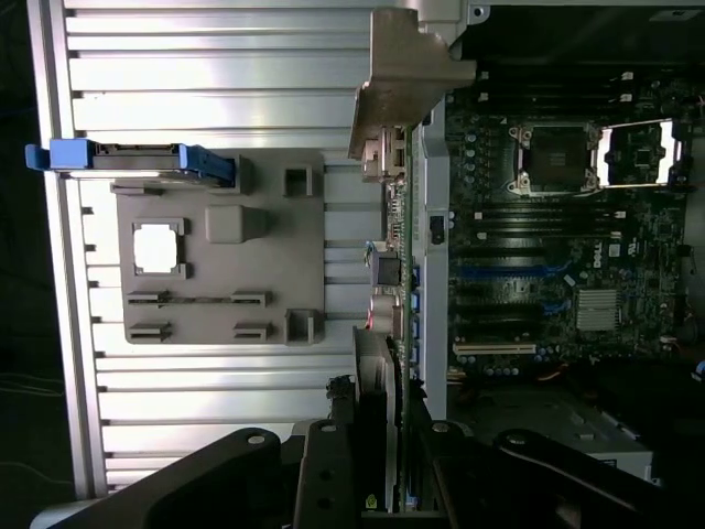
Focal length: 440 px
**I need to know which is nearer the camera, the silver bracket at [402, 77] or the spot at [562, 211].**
The silver bracket at [402, 77], I think.

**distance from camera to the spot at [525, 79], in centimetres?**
Approximately 43.3 cm.

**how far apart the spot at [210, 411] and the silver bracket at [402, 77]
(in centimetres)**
Close to 47.7 cm.

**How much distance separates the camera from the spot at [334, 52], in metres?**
Approximately 0.445 m.

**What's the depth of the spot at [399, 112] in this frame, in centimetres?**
Roughly 11.9 cm from the viewpoint.

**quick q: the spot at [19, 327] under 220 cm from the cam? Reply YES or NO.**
YES

